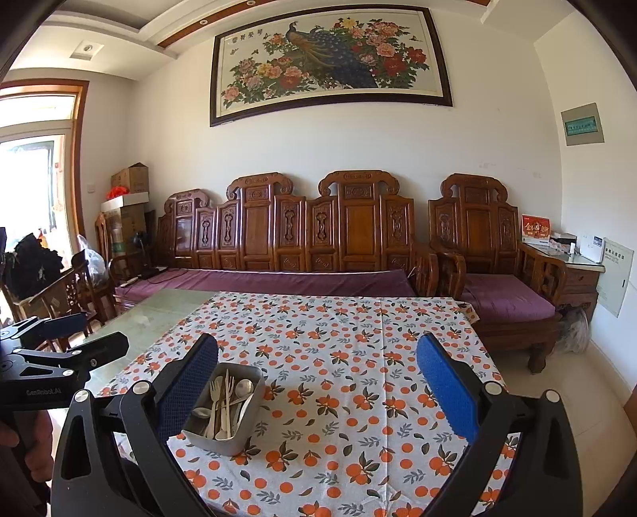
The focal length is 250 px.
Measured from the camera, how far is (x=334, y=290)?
4.219 feet

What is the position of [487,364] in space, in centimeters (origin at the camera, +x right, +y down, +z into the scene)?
(44.0, 24.7, 48.6)

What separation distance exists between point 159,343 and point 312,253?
1.13m

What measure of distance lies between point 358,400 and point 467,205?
1.45 meters

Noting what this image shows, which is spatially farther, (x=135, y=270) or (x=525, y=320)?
(x=135, y=270)

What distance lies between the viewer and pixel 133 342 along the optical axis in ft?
2.11

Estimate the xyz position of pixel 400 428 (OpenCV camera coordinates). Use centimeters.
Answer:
(15.6, 30.1, 36.9)

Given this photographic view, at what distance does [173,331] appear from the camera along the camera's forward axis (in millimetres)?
723

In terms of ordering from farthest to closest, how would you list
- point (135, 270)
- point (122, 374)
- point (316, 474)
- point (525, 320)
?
point (135, 270) > point (525, 320) > point (122, 374) > point (316, 474)

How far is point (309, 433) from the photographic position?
1.252ft

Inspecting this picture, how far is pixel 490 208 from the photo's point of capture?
1315mm

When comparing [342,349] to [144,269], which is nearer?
[342,349]

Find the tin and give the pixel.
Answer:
(208, 436)

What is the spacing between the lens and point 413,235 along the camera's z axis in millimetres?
1463

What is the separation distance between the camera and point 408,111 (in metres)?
1.32

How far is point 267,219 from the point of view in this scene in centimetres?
167.0

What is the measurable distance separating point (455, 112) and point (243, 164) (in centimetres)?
159.3

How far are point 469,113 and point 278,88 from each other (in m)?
1.39
